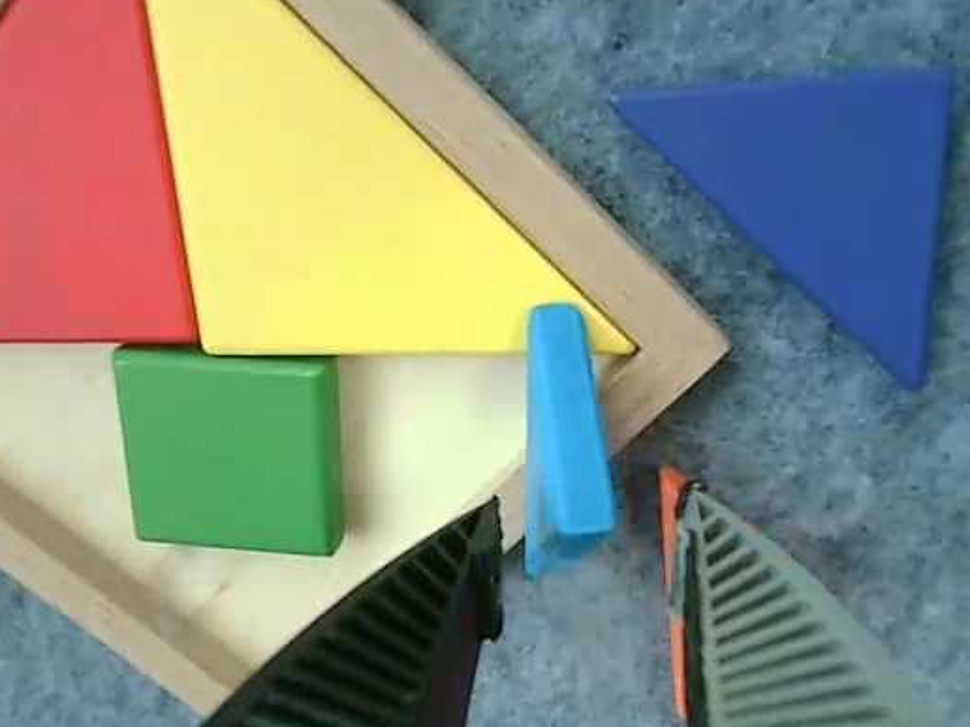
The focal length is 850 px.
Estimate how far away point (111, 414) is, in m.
0.151
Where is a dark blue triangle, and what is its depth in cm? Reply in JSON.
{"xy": [824, 179], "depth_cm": 12.0}
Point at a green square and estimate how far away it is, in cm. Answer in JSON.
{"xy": [234, 446], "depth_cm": 14.3}
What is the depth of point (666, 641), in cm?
16.1
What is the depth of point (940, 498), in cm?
14.5
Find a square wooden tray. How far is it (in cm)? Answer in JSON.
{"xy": [681, 346], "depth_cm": 13.0}
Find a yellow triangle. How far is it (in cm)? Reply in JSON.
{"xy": [328, 179], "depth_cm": 12.6}
